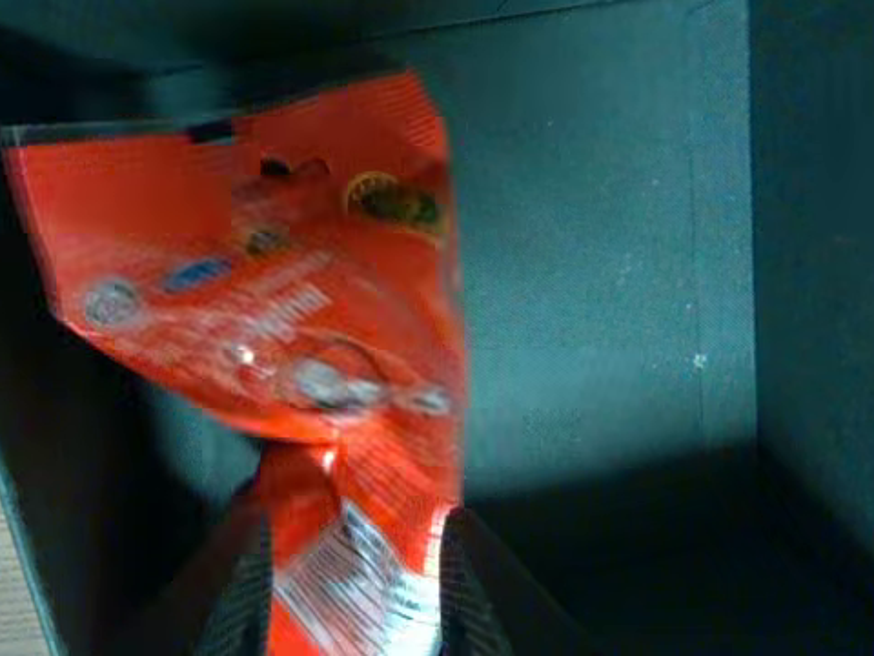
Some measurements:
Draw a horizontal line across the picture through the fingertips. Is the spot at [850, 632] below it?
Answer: Yes.
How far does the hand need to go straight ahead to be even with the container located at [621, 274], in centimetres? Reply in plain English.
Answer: Only counting the approach direction, the container located at [621, 274] is forward of the fingertip plane by 9.7 cm.
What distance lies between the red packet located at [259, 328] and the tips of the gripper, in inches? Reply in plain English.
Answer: Measured at the fingertips, my distance to the red packet located at [259, 328] is 1.5 in.
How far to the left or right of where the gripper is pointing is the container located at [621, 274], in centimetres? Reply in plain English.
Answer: Seen from the wrist camera, the container located at [621, 274] is offset from the fingertips by 8.2 cm to the right.
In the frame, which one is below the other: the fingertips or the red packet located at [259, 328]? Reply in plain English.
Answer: In the frame, the fingertips are below the red packet located at [259, 328].
